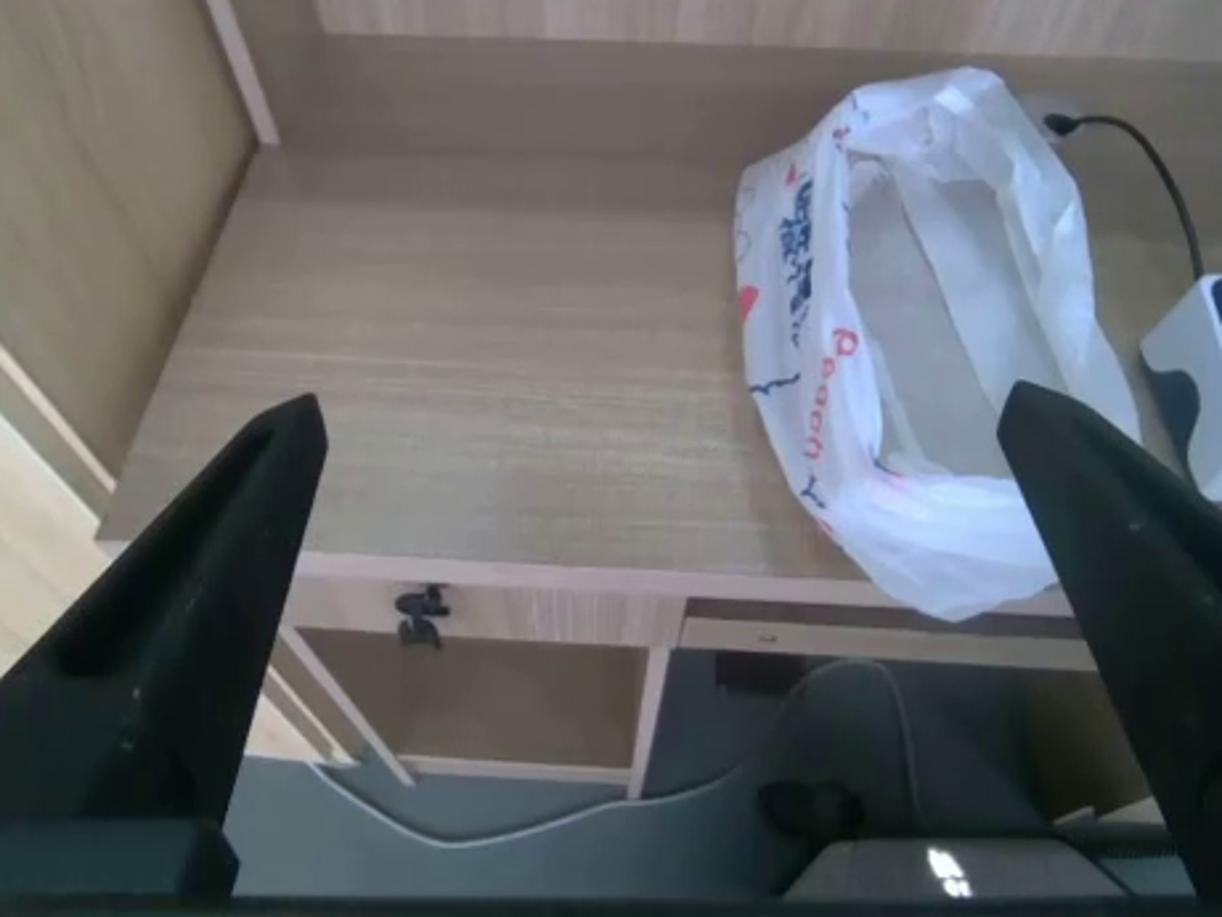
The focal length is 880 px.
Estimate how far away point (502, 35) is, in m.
0.714
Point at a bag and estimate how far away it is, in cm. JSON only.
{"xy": [915, 295], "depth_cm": 55.7}
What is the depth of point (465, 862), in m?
1.038
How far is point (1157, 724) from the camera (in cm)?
9.3
